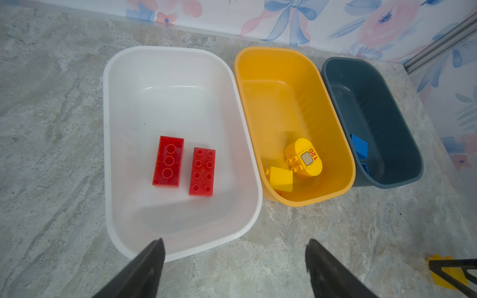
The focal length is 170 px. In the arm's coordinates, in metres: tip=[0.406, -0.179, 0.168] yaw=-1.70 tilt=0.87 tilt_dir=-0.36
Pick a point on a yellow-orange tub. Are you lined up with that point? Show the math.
Yellow-orange tub: at (271, 67)
Spot straight below the gripper: (210, 237)
Gap right in the image ≈ 0.106 m
Gap up in the image ≈ 0.270 m
Image right, in the arm's axes = (cos(yaw), sin(yaw)) = (cos(-1.70), sin(-1.70)) = (-0.129, -0.992)
Image up, in the arm's axes = (-sin(yaw), cos(yaw)) = (0.992, -0.129)
Move = gap right × image right + gap up × image up = 0.106 × (-0.129, -0.992) + 0.270 × (0.992, -0.129) = (0.254, -0.140) m
New position = tip + move = (0.406, -0.179) + (0.254, -0.140) = (0.660, -0.319) m
Distance to move = √(0.254² + (-0.140)²) = 0.290 m
Lined up (within 0.02 m)? 0.290 ≥ 0.02, so no
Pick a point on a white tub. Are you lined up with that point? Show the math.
White tub: at (168, 67)
Spot straight below the gripper: (210, 237)
Gap right in the image ≈ -0.072 m
Gap up in the image ≈ 0.220 m
Image right, in the arm's axes = (cos(yaw), sin(yaw)) = (cos(-1.70), sin(-1.70)) = (-0.129, -0.992)
Image up, in the arm's axes = (-sin(yaw), cos(yaw)) = (0.992, -0.129)
Move = gap right × image right + gap up × image up = -0.072 × (-0.129, -0.992) + 0.220 × (0.992, -0.129) = (0.228, 0.043) m
New position = tip + move = (0.406, -0.179) + (0.228, 0.043) = (0.634, -0.136) m
Distance to move = √(0.228² + 0.043²) = 0.232 m
Lined up (within 0.02 m)? 0.232 ≥ 0.02, so no
